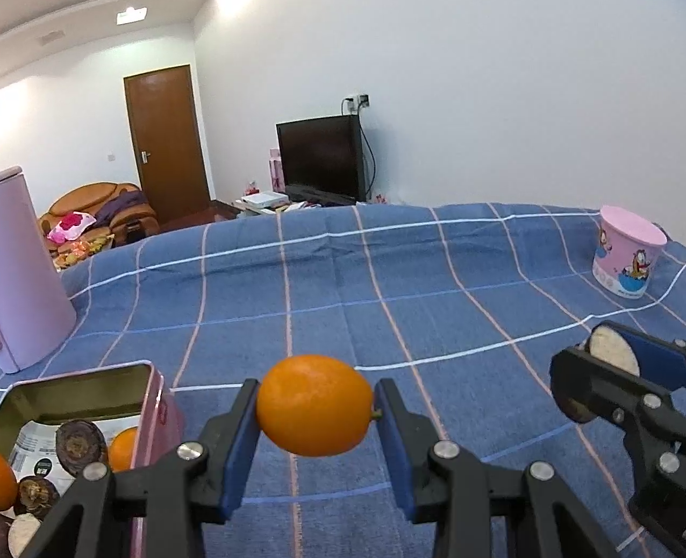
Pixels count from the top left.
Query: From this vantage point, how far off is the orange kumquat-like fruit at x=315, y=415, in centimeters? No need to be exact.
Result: 9
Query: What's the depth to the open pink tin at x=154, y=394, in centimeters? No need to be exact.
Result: 15
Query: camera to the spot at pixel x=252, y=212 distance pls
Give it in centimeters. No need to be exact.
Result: 217
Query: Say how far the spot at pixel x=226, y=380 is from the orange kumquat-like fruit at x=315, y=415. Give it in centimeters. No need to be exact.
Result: 16
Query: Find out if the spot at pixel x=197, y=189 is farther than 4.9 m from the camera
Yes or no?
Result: No
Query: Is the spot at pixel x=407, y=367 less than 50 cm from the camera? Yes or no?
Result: Yes
